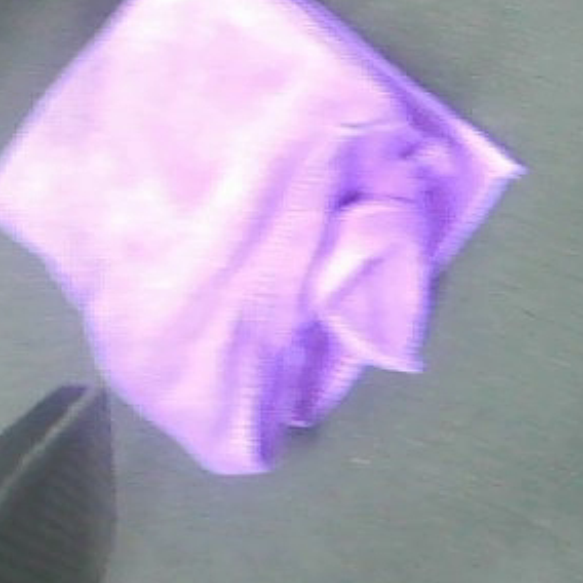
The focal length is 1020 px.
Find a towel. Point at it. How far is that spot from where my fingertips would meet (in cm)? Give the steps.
Where the fingertips would meet: at (375, 455), depth: about 12.0 cm
Towel: at (249, 206), depth: about 36.3 cm
Forward = object depth - fingertip depth = 36.3 - 12.0 = 24.3 cm
Right of the fingertips: about -4.4 cm
Down from the fingertips: about -2.5 cm
Distance = sqrt(forward^2 + right^2 + down^2) = sqrt(24.3^2 + (-4.4)^2 + (-2.5)^2) = 24.8 cm
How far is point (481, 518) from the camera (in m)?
0.349
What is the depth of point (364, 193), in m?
0.358
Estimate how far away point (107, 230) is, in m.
0.376
